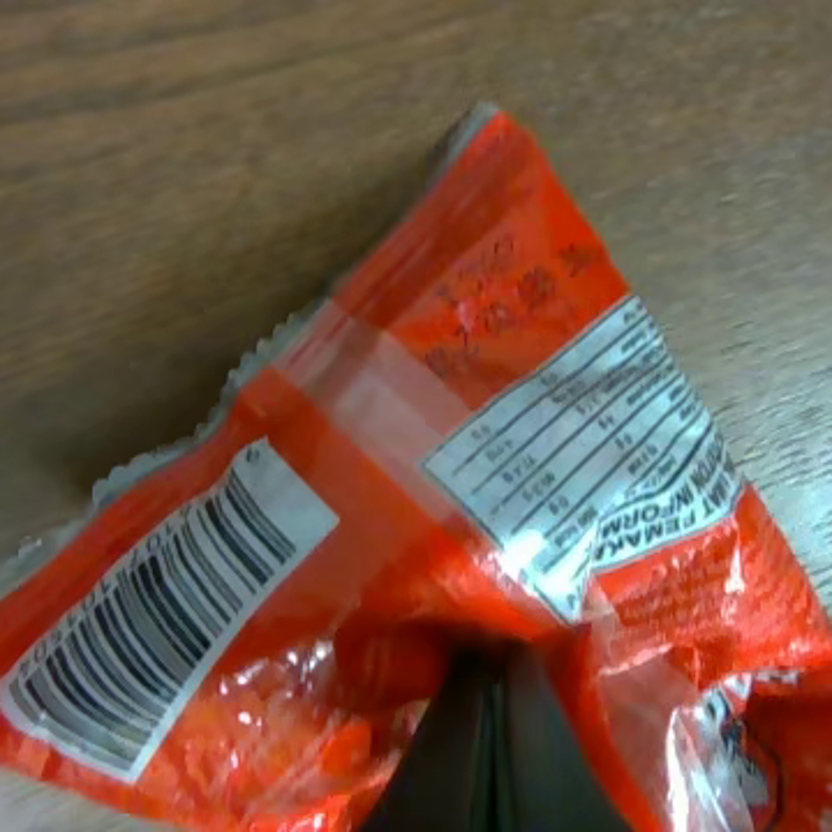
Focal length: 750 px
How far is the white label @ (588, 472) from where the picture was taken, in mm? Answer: About 96 mm from the camera.
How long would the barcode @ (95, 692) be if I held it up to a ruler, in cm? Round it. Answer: close to 4 cm
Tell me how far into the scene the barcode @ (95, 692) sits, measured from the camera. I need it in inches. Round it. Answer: It's about 4 in away.
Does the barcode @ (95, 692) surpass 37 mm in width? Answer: No.
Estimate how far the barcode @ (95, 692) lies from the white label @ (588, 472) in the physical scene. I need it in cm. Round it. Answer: My estimate is 7 cm.
